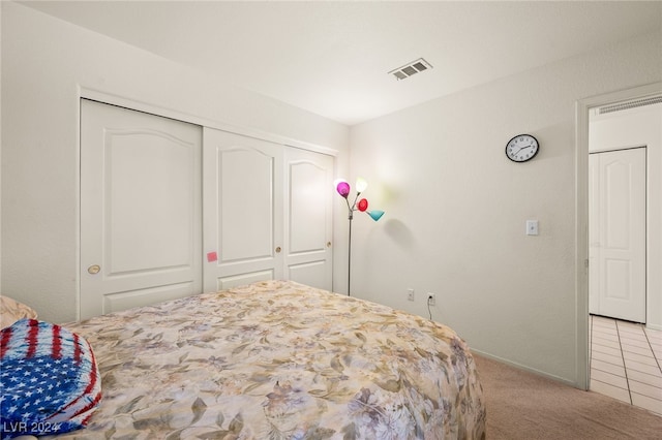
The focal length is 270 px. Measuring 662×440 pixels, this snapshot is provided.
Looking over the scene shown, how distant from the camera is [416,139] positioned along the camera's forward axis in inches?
114

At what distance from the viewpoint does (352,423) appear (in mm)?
766

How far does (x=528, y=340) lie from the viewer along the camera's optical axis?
2.20 metres

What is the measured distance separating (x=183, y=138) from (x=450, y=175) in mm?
2399

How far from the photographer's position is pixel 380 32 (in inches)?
69.7

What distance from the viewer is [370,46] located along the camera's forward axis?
192cm

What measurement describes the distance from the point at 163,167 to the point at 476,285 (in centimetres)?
281

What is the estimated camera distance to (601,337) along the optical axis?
282 centimetres

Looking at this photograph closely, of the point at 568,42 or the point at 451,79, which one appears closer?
the point at 568,42

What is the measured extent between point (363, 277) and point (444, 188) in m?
1.43

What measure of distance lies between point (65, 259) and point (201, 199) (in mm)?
917

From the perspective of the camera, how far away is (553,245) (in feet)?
6.89

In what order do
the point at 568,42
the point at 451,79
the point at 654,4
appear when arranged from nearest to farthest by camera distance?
the point at 654,4 → the point at 568,42 → the point at 451,79

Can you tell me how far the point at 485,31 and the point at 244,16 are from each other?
1.52m

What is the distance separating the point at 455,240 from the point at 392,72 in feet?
5.27

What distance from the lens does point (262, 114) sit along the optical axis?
2.65 metres

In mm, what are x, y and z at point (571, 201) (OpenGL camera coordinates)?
(1772, 133, -2023)

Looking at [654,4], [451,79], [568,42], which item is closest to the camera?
[654,4]

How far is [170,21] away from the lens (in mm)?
1700

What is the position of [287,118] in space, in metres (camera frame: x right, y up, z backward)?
(-0.46, 1.06, -2.86)

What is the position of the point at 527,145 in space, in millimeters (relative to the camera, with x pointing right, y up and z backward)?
(1577, 603, -2209)

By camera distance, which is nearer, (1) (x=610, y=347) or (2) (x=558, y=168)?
(2) (x=558, y=168)
